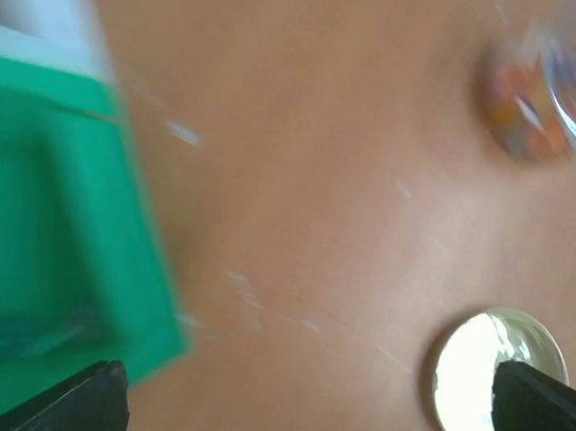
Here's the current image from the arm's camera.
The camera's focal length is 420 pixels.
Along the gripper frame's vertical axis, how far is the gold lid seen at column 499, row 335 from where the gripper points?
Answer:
The up/down move of the end effector in its own frame that lines it up with the gold lid seen at column 499, row 335 is 8.3 centimetres down.
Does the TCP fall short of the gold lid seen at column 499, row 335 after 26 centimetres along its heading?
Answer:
No
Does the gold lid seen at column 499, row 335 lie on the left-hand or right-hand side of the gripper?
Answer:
Compared with the jaws, the gold lid seen at column 499, row 335 is off to the right.
